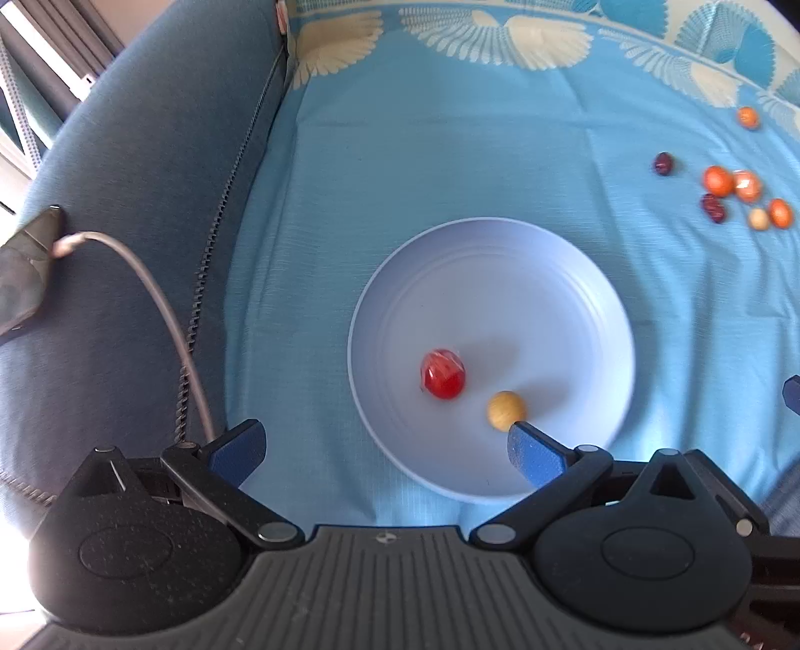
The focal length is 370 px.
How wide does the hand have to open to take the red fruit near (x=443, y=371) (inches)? It measures about 1.1 inches.
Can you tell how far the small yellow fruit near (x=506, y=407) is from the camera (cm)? 23.0 centimetres, roughly.
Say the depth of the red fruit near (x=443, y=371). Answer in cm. It's about 23.2 centimetres away.
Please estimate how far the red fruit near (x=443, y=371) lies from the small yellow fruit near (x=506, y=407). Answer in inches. Best guess: 1.9 inches.
